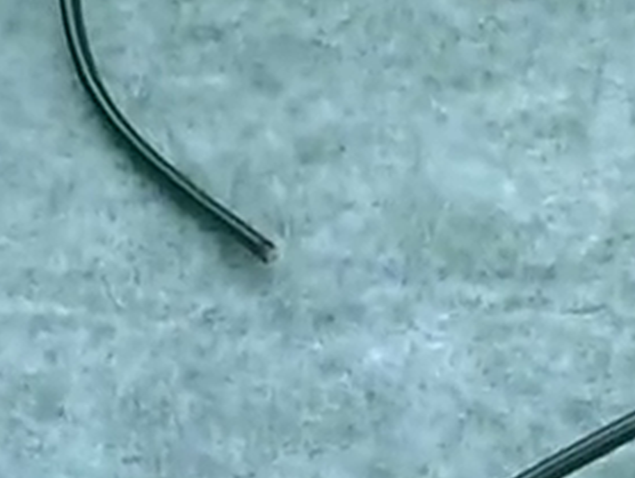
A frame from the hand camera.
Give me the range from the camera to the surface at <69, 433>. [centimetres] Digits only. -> 16.2
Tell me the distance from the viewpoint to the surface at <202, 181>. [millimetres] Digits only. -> 187
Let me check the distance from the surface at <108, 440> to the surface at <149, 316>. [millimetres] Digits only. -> 23
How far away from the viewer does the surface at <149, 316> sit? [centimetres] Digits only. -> 17.3
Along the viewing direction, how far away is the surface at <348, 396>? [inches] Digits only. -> 6.4
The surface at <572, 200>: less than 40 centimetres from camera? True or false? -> True
